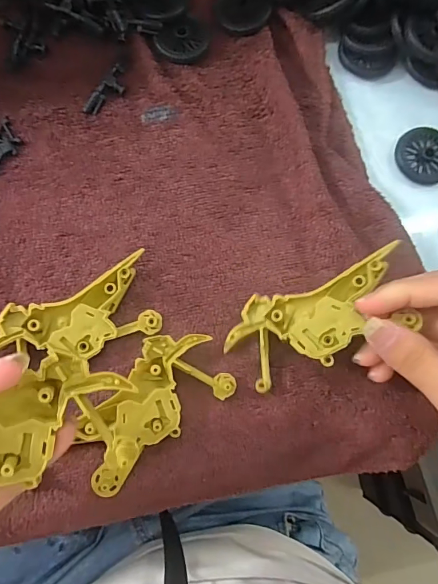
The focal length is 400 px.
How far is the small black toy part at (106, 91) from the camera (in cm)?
26.1
